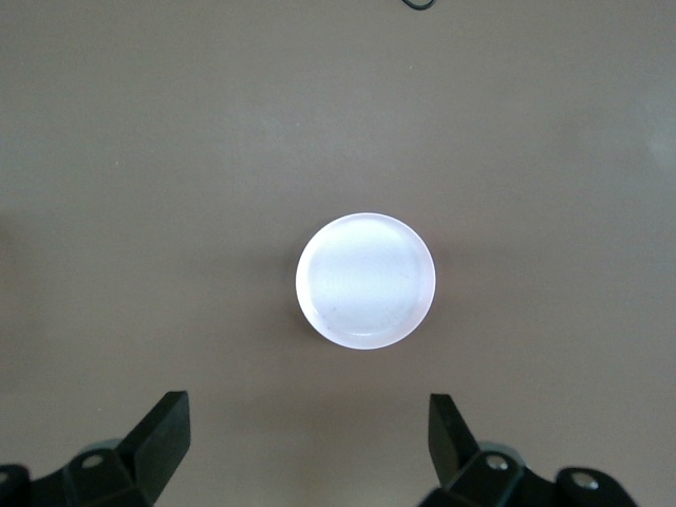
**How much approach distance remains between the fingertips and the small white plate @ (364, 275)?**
About 15.5 inches

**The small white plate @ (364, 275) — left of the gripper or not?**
No

